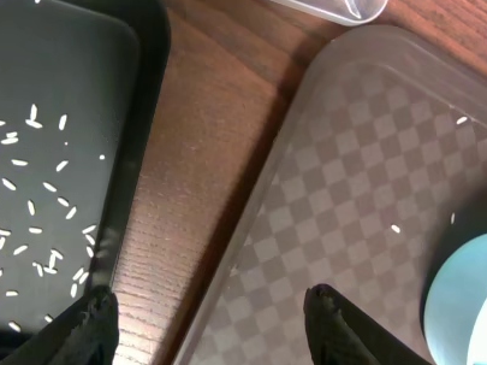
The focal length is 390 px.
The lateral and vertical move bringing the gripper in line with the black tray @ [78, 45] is fifty-nine millimetres to the left and forty-three millimetres up.
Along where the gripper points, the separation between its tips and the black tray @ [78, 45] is one hundred fourteen millimetres.
